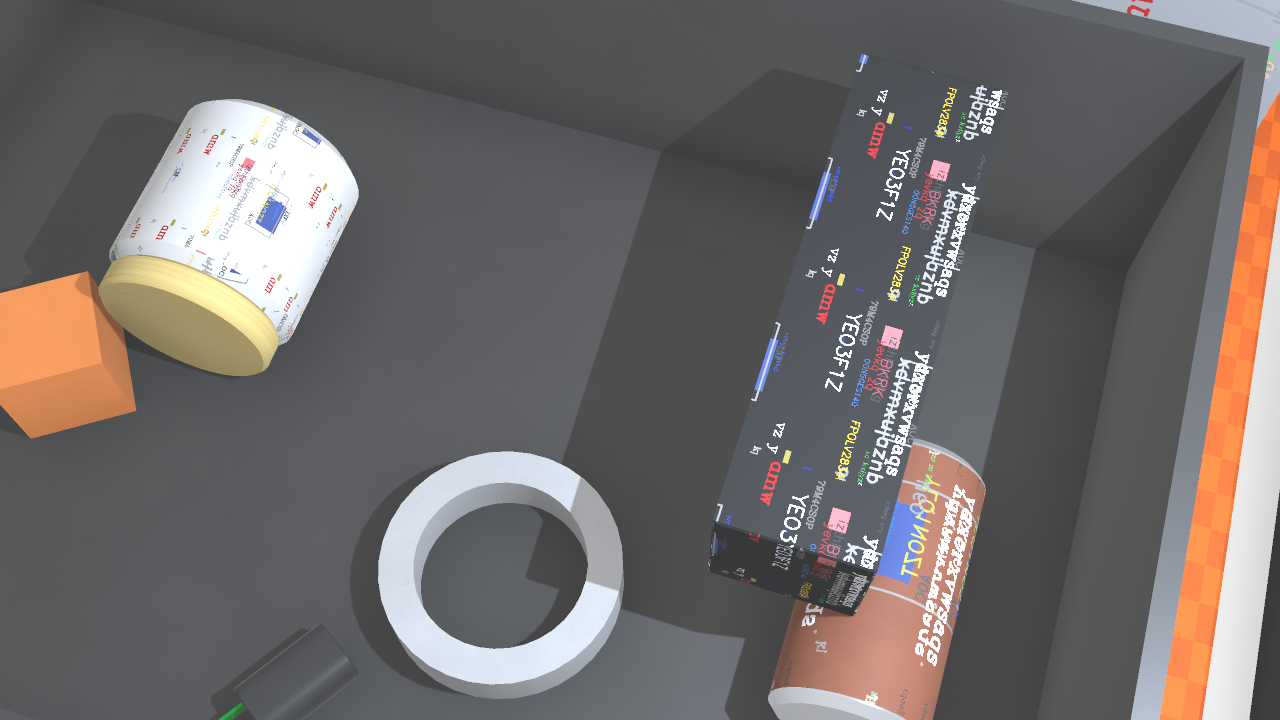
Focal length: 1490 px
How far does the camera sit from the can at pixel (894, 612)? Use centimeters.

59.4cm

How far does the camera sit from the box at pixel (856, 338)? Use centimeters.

56.1cm

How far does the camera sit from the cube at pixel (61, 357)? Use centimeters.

66.8cm

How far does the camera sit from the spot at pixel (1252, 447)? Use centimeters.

142.9cm

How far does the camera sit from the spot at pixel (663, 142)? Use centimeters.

76.9cm

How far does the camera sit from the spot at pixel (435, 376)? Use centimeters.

71.8cm

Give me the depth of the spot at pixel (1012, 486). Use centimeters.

68.9cm

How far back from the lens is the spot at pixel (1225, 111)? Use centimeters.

60.2cm

